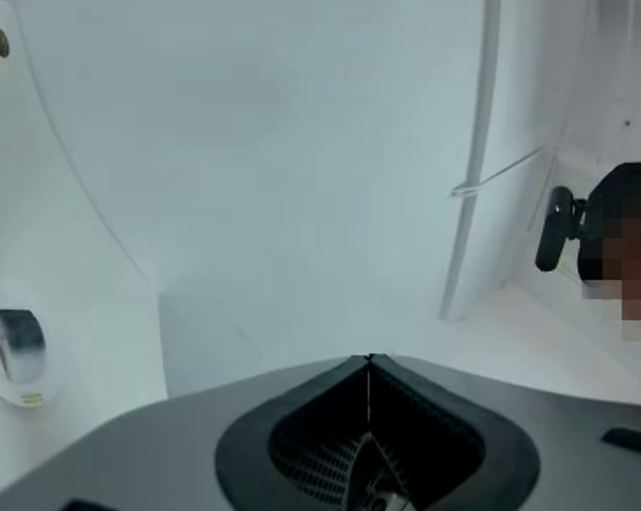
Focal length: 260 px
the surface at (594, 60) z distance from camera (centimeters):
87
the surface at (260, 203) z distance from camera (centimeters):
78
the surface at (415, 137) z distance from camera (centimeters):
88
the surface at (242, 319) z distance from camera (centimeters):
101
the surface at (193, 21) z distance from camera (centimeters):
43
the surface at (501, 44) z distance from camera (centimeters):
70
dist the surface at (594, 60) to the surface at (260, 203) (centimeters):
225
